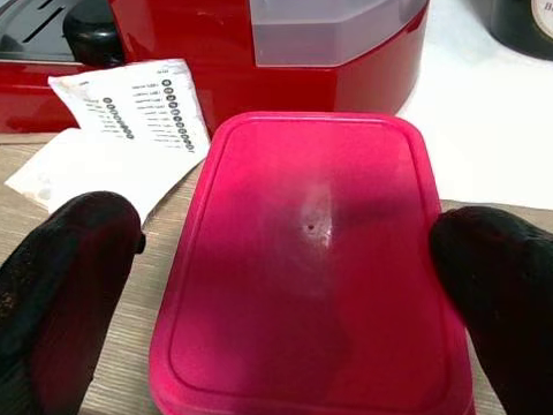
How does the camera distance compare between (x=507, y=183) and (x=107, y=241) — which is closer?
(x=107, y=241)

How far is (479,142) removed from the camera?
225mm

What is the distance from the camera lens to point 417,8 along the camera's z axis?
0.20m

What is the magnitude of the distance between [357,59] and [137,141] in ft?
0.35

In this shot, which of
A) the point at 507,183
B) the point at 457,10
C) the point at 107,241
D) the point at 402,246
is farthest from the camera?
the point at 457,10

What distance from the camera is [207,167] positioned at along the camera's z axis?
12.7 centimetres

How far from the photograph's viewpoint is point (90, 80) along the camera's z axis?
203mm

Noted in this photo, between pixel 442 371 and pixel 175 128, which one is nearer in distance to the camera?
pixel 442 371

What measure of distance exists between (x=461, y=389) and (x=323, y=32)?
13.5cm

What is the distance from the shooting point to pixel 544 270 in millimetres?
72

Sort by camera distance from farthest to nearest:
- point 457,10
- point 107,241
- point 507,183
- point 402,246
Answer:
point 457,10 > point 507,183 > point 402,246 > point 107,241

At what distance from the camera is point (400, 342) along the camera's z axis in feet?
0.30

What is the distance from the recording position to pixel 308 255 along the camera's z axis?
10.5 centimetres

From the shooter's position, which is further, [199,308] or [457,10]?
[457,10]

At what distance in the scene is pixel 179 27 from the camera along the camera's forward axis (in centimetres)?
18.3

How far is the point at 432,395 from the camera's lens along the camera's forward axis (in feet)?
0.28

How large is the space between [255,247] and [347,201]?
2.5 centimetres

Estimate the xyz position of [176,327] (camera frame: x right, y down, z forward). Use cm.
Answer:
(-2.0, 2.4, 9.7)

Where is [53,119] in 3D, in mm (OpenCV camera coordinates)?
(-115, -46, 234)

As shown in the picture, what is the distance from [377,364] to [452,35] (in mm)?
260

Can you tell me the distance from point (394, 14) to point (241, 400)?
16.0 cm

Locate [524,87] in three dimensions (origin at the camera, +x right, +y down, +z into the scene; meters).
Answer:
(0.131, -0.064, 0.252)

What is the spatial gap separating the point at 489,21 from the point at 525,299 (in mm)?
277
